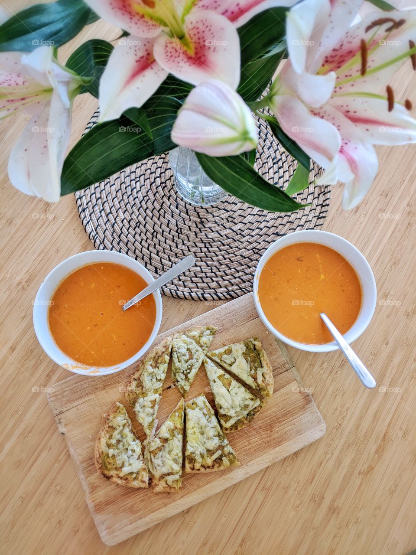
<question>The length of the black and white woven placemat near (190, 227) is what (inches)?</question>
<answer>13 inches</answer>
<question>Tell me the width of the white bowl of tomato soup near (96, 312) in the real world. [inches]</question>
<answer>6 inches</answer>
<question>Determine the length of the triangular flatbread slice near (149, 384). [inches]</question>
<answer>5 inches</answer>
<question>How wide does the white ceramic bowl near (50, 291) measure (inches)?</question>
<answer>6 inches</answer>
